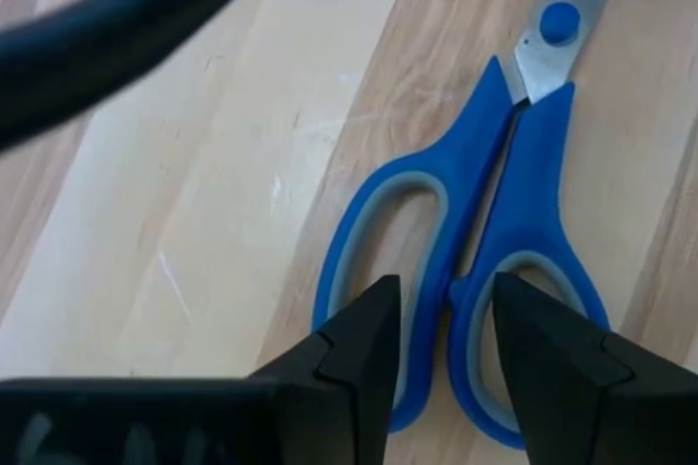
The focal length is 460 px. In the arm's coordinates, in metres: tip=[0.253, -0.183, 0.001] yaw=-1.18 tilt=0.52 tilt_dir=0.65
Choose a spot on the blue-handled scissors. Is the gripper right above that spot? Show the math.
Blue-handled scissors: at (496, 227)
Spot straight below the gripper: (452, 297)
Offset right in the picture ≈ 0.012 m
Offset up in the picture ≈ 0.018 m
Picture right, in the arm's axes = (cos(yaw), sin(yaw)) = (cos(-1.18), sin(-1.18)) = (0.381, -0.925)
Picture up, in the arm's axes = (-sin(yaw), cos(yaw)) = (0.925, 0.381)
Move = offset right × picture right + offset up × picture up = 0.012 × (0.381, -0.925) + 0.018 × (0.925, 0.381) = (0.021, -0.004) m
Goal = tip + move = (0.253, -0.183) + (0.021, -0.004) = (0.274, -0.187) m
Distance to move = √(0.021² + (-0.004)²) = 0.021 m
Lined up (within 0.02 m)? 0.021 ≥ 0.02, so no
